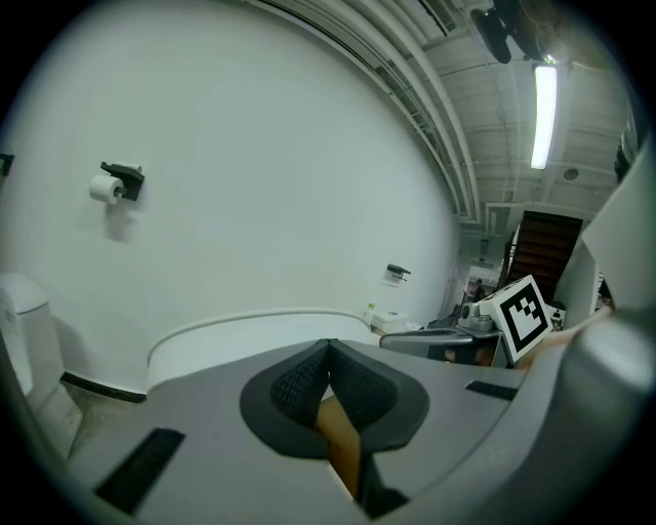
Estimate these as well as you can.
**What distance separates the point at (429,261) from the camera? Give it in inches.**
74.5

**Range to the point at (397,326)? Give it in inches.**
40.9

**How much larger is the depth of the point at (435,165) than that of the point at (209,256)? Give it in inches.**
44.6

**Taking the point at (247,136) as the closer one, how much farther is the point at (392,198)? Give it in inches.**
25.0

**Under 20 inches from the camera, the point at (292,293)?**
No.

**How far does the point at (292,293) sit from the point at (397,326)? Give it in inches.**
31.5

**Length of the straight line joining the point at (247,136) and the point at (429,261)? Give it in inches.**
90.4

